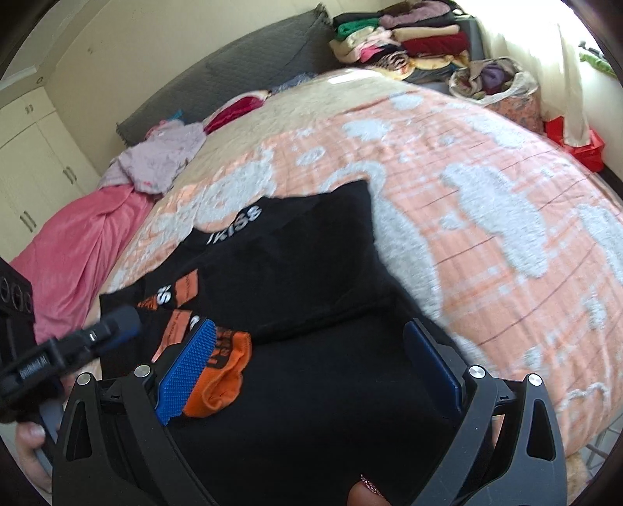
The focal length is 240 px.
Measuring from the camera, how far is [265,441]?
0.126 metres

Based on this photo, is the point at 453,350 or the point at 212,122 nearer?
the point at 453,350

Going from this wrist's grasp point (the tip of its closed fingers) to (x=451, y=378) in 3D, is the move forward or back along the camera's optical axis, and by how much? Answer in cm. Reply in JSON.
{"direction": "back", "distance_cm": 6.4}

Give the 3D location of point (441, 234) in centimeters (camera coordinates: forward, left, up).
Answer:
(19.7, -12.2, 2.0)

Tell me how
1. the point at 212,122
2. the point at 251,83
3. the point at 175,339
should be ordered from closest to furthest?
the point at 175,339 < the point at 212,122 < the point at 251,83

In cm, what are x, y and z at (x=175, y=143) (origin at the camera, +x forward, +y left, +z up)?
(111.9, 77.4, 65.0)

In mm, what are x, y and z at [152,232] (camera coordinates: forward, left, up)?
(517, 403, 59)

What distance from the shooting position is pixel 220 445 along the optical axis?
13.2 cm

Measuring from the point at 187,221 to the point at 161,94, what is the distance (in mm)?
1952

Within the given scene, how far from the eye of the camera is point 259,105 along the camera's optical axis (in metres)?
1.201

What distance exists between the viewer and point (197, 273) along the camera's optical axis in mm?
295

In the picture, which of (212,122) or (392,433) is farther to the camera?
(212,122)

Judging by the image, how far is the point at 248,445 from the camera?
0.128m

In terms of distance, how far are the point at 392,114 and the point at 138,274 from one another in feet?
2.092

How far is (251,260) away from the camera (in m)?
0.270

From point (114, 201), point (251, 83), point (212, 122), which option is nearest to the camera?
point (114, 201)

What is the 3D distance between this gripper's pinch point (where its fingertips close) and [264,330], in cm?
8.5

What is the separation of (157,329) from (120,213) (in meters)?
0.654

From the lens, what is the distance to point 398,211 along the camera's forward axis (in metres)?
0.240

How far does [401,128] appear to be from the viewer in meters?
0.375

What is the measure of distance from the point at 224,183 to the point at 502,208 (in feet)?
1.721

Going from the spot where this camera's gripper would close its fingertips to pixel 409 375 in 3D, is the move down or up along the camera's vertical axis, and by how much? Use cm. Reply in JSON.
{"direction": "down", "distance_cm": 4.0}

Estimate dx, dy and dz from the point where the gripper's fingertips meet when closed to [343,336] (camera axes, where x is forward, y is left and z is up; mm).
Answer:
(41, -24, -24)

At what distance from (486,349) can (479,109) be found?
498 mm

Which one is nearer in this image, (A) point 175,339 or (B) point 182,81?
(A) point 175,339

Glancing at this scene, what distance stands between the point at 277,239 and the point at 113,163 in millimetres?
976

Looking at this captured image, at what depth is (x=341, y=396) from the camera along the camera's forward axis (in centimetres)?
13.5
